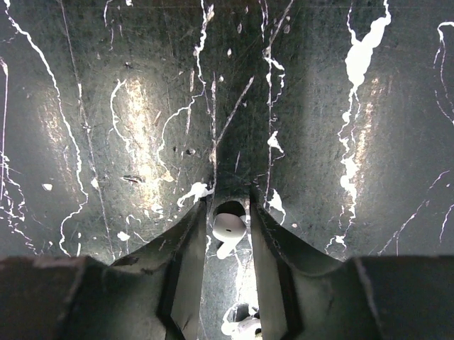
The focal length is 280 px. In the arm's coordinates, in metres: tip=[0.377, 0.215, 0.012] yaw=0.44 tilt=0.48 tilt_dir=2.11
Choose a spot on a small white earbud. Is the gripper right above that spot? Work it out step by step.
Small white earbud: at (229, 229)
Where the gripper would land: (226, 209)
Gap right in the image: about 0.002 m
Gap up in the image: about -0.010 m
Image right, in the arm's axes = (cos(yaw), sin(yaw)) = (cos(0.44), sin(0.44)) = (0.905, 0.426)
Image up, in the arm's axes = (-sin(yaw), cos(yaw)) = (-0.426, 0.905)
Move = gap right * image right + gap up * image up = 0.002 * (0.905, 0.426) + (-0.010) * (-0.426, 0.905) = (0.006, -0.008) m
Target = tip + move = (0.377, 0.215) + (0.006, -0.008) = (0.383, 0.207) m
Distance to move = sqrt(0.006^2 + (-0.008)^2) = 0.010 m
Lined up (within 0.02 m)? 0.010 < 0.02, so yes
